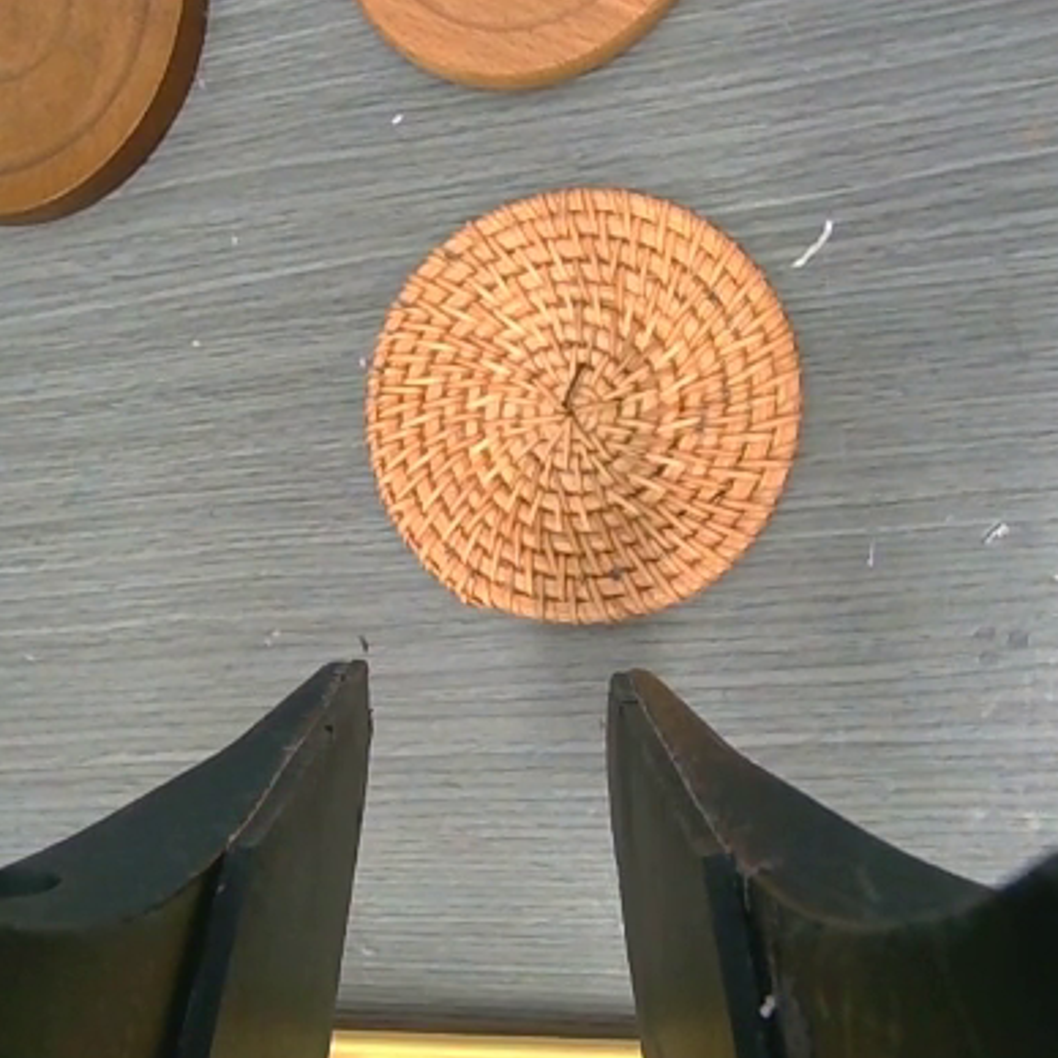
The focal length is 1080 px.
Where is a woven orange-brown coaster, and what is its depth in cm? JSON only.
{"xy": [584, 410], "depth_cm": 23.9}
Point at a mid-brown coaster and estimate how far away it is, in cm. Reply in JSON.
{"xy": [9, 31], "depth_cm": 27.2}
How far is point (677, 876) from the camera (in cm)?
8.7
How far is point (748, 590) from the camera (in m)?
0.238
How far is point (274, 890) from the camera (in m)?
0.089
